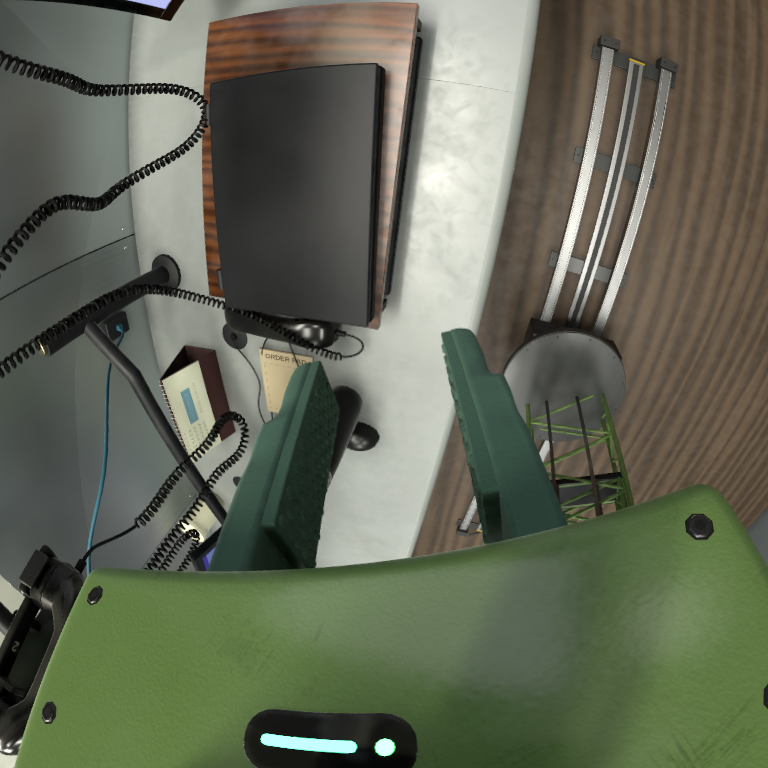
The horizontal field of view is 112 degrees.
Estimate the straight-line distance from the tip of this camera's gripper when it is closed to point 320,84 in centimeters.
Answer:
38.9

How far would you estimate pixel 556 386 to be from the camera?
1359 mm

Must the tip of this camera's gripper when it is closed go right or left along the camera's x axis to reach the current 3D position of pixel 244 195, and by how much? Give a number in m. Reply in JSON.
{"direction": "left", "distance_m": 0.181}

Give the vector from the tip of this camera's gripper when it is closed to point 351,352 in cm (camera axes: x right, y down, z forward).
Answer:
(-5.7, -4.4, 52.4)

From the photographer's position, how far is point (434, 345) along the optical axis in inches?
24.41

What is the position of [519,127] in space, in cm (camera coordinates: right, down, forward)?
(17.6, -33.3, 41.4)

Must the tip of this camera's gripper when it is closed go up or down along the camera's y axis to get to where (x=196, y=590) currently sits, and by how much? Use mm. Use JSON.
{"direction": "down", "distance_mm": 41}

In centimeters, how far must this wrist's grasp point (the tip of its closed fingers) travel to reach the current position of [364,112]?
35.6

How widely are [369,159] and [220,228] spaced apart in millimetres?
232

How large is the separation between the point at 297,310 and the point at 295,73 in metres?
0.311

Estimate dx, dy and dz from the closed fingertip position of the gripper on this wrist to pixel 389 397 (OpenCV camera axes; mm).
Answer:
(9, 34, 555)

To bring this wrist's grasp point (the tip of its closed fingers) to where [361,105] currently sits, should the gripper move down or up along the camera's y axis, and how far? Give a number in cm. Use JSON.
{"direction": "up", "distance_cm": 29.3}

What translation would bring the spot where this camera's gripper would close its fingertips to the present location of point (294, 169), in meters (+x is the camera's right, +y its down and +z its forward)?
(-0.108, -0.246, 0.267)

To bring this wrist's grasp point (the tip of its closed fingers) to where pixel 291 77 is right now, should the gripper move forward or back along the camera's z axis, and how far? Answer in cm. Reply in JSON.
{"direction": "forward", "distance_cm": 20.1}

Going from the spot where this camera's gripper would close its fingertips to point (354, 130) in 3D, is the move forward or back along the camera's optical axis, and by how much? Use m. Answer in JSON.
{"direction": "forward", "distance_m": 0.226}

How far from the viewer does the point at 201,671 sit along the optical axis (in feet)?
0.121

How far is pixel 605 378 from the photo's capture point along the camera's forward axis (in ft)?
4.204

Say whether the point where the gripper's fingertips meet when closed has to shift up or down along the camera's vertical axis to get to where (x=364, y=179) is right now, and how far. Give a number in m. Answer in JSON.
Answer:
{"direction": "up", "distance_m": 0.221}

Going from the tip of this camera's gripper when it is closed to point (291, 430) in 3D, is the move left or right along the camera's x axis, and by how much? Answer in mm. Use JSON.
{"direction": "left", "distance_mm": 26}

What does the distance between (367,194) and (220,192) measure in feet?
0.679
